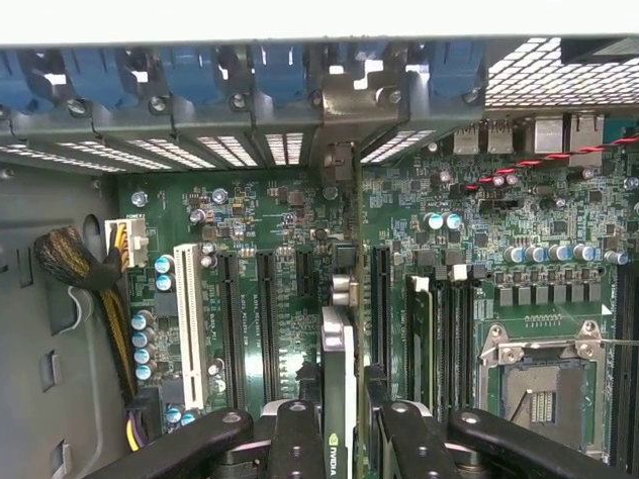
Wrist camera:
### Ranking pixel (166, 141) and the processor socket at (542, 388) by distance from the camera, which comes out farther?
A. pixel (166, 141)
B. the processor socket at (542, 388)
B. the processor socket at (542, 388)

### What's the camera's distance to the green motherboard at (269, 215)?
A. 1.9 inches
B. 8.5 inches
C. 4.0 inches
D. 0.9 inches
B. 8.5 inches

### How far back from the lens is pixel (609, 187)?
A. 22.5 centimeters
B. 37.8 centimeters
A. 22.5 centimeters

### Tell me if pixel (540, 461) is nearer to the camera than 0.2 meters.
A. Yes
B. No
A. Yes

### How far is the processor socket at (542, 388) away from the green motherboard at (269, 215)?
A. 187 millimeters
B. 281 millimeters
A. 187 millimeters

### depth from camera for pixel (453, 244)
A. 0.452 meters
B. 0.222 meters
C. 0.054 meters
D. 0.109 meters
B. 0.222 meters

